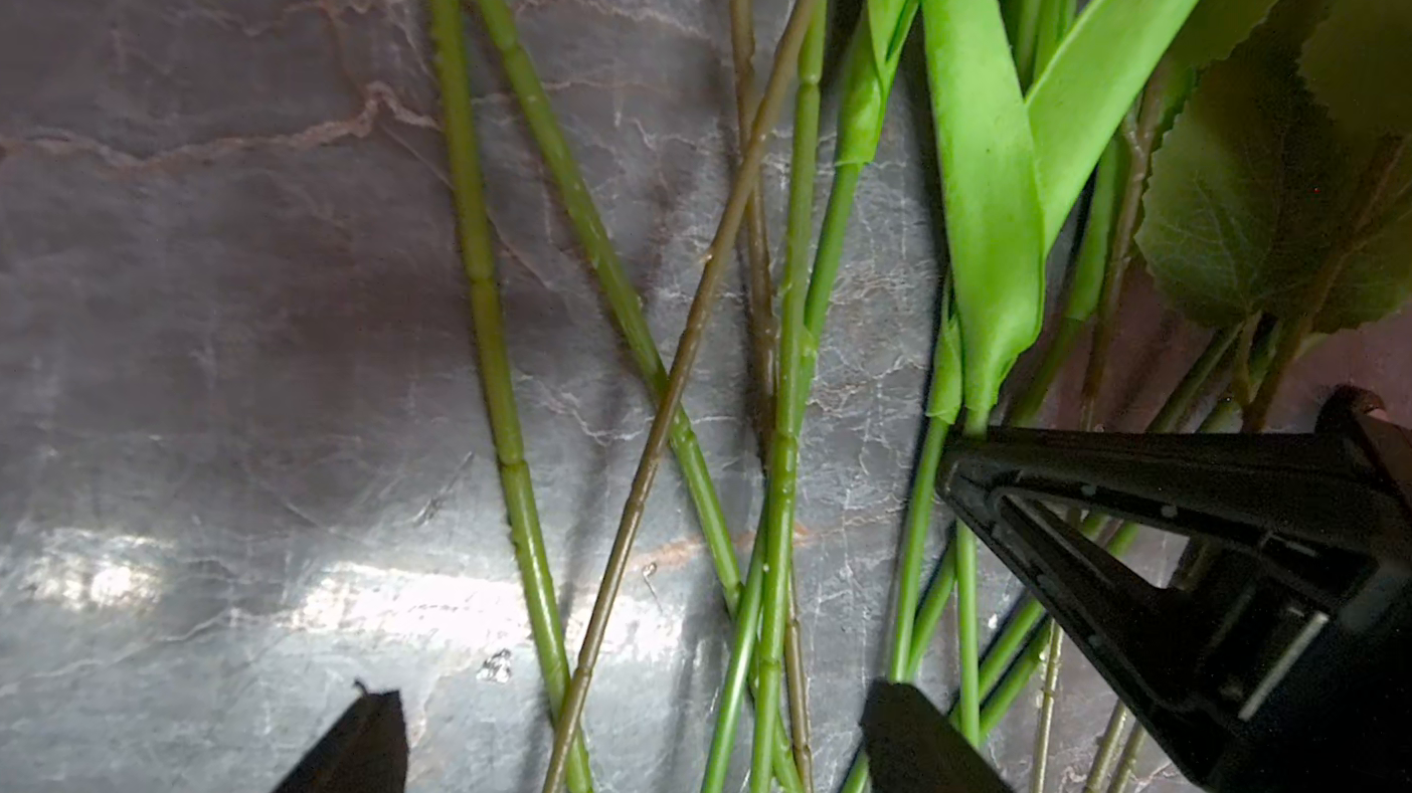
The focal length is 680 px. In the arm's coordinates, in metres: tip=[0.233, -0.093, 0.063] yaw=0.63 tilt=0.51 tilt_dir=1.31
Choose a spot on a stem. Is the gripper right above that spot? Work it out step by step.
Stem: at (607, 591)
Where the gripper would land: (539, 561)
Gap right in the picture ≈ 0.012 m
Gap up in the picture ≈ -0.007 m
Picture right, in the arm's axes = (cos(yaw), sin(yaw)) = (cos(0.63), sin(0.63)) = (0.808, 0.589)
Picture up, in the arm's axes = (-sin(yaw), cos(yaw)) = (-0.589, 0.808)
Move = gap right × picture right + gap up × picture up = 0.012 × (0.808, 0.589) + (-0.007) × (-0.589, 0.808) = (0.014, 0.001) m
Goal = tip + move = (0.233, -0.093) + (0.014, 0.001) = (0.247, -0.092) m
Distance to move = √(0.014² + 0.001²) = 0.014 m
Lined up (within 0.02 m)? 0.014 < 0.02, so yes
